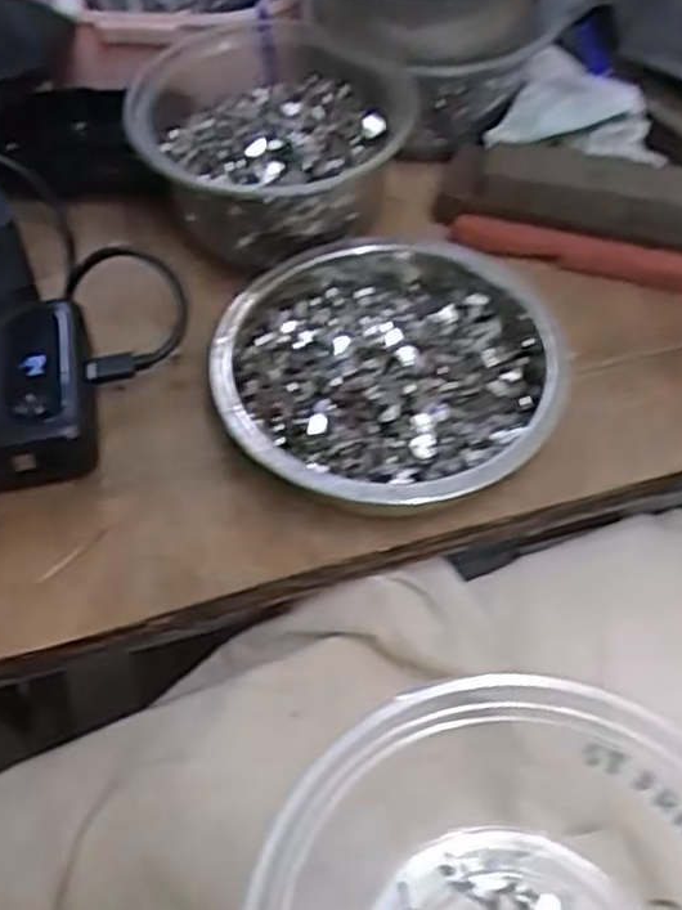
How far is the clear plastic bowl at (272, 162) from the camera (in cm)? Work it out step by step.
Opposite edges: (122, 114), (419, 114)
True size ~ 12.7 cm
Size in pixels = 419 - 122 = 297 px
Focal length ~ 890 px
Depth = focal length * true size / size in pixels = 890 * 12.7 / 297 = 38.1 cm
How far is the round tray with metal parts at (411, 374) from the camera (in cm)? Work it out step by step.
Opposite edges: (208, 374), (570, 374)
True size ~ 13.3 cm
Size in pixels = 570 - 208 = 362 px
Depth = focal length * true size / size in pixels = 890 * 13.3 / 362 = 32.7 cm
